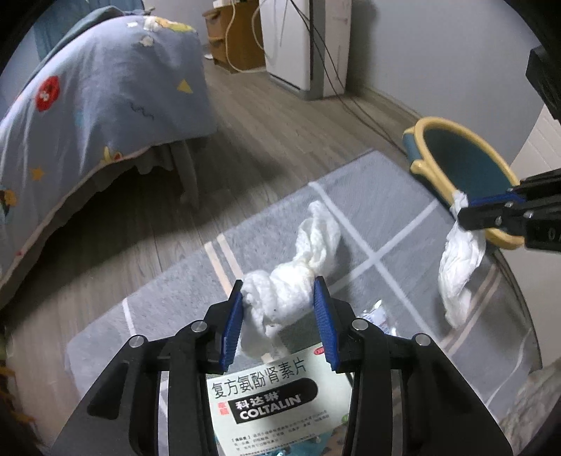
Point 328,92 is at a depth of 31 in.
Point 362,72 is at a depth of 29 in.
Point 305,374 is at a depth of 5 in.
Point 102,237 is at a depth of 20 in.
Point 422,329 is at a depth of 6 in.
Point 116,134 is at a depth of 11 in.
